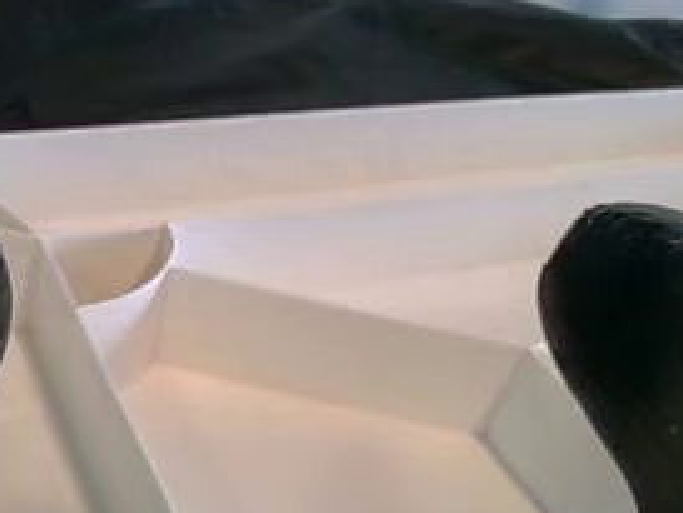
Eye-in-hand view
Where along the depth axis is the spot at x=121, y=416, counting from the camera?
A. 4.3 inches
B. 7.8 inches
B.
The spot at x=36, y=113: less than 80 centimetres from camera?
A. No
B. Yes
B.
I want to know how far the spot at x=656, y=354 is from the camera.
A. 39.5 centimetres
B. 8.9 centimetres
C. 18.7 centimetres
B.
